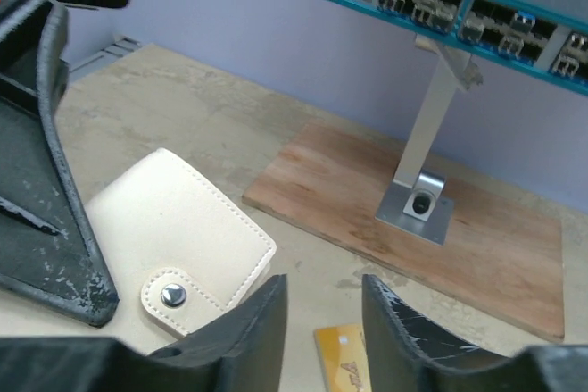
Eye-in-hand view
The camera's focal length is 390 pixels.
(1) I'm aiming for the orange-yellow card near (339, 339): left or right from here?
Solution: right
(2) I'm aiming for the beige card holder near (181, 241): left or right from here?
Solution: left
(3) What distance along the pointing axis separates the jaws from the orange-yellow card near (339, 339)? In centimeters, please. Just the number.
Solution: 10.5
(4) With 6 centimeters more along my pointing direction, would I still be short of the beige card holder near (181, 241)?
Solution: no
